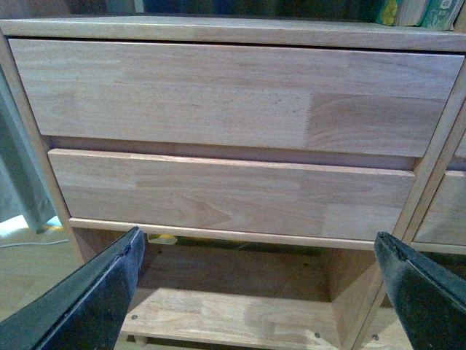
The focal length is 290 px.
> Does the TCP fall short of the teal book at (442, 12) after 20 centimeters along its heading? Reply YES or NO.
YES
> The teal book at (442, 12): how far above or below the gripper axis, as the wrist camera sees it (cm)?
up: 6.9 centimeters
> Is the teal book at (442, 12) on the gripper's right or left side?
right
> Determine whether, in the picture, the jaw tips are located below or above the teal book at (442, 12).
below
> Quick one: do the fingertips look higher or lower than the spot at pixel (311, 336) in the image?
higher
